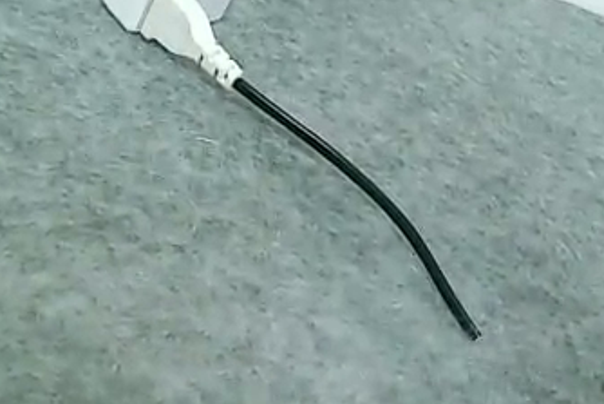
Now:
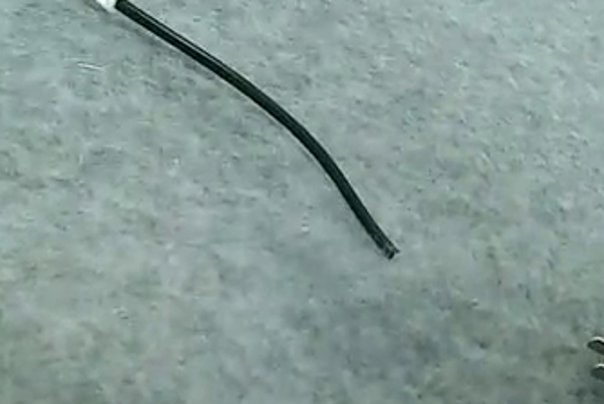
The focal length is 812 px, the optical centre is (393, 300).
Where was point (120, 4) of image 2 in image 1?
[238, 83]
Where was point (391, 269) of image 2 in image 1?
[474, 350]
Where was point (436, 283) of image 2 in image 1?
[517, 368]
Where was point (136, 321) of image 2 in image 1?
[238, 384]
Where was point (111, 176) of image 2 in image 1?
[220, 244]
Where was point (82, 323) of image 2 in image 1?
[190, 383]
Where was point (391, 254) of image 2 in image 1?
[474, 336]
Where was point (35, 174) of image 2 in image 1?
[152, 238]
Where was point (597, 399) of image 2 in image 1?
out of view
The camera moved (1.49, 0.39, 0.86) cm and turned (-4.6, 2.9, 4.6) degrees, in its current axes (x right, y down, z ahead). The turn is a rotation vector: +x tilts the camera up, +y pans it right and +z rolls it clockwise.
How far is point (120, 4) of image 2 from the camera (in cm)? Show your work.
Same point in image 1: (238, 83)
Lens distortion: small
Without the rotation = (238, 83) rotated by (4.6, -2.9, -4.6) degrees = (170, 24)
Parallax in x = 170 - 120 = 50 px
Pixels from centre = 170 - 393 = -223 px
Depth = (focal length × move right - pixels from centre × move ahead) / parallax = (812 × 1.49 - (-223) × 0.86) / 50 = (1209.88 - (-191.78)) / 50 = 1401.66 / 50 = 28.0 cm
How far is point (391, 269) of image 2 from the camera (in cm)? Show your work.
Same point in image 1: (474, 350)
Lens distortion: small
Without the rotation = (474, 350) rotated by (4.6, -2.9, -4.6) degrees = (434, 280)
Parallax in x = 434 - 391 = 43 px
Pixels from centre = 434 - 393 = 41 px
Depth = (focal length × move right - pixels from centre × move ahead) / parallax = (812 × 1.49 - 41 × 0.86) / 43 = (1209.88 - 35.26) / 43 = 1174.62 / 43 = 27.3 cm
